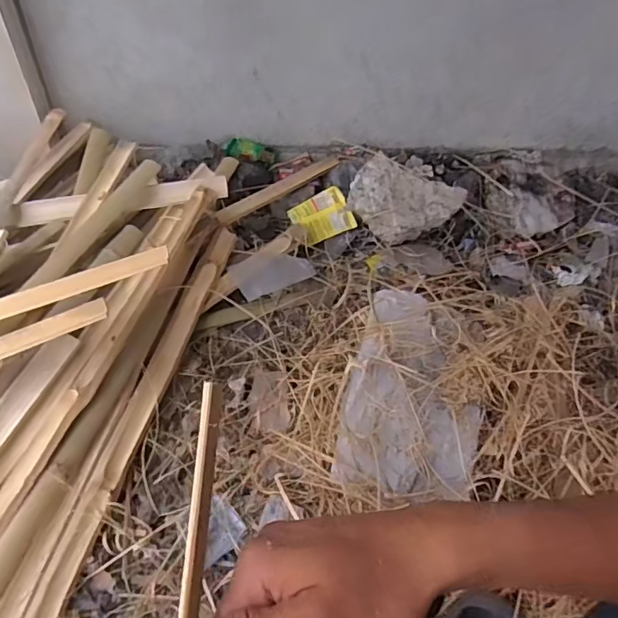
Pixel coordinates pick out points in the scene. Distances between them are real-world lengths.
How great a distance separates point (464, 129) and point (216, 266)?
2.107ft

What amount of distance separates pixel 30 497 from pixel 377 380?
51.0 cm

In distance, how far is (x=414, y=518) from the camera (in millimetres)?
260

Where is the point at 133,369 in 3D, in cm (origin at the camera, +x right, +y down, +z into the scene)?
(-27.3, 9.5, 80.6)

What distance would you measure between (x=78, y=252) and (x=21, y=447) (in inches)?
12.27

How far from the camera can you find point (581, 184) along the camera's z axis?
48.66 inches

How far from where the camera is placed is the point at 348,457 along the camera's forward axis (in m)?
0.727

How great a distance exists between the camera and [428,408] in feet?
2.499

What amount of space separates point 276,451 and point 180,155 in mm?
715

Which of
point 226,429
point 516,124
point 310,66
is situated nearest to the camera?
point 226,429

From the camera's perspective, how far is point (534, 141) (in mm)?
1196

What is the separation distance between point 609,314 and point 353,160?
0.609 m

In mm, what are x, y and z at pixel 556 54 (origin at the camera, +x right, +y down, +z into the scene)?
(484, -498, 1063)

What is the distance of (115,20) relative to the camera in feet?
3.193

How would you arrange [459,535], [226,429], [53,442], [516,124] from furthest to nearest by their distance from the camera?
[516,124], [226,429], [53,442], [459,535]

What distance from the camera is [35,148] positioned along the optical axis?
0.946 meters

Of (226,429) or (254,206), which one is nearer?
(226,429)

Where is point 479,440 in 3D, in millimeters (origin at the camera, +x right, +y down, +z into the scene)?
(245, 190, 755)

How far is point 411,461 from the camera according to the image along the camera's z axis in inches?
28.73

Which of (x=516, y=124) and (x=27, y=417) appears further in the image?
(x=516, y=124)

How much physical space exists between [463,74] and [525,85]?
0.443 feet

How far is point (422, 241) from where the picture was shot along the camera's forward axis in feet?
3.736

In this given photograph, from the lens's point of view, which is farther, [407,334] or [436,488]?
[407,334]
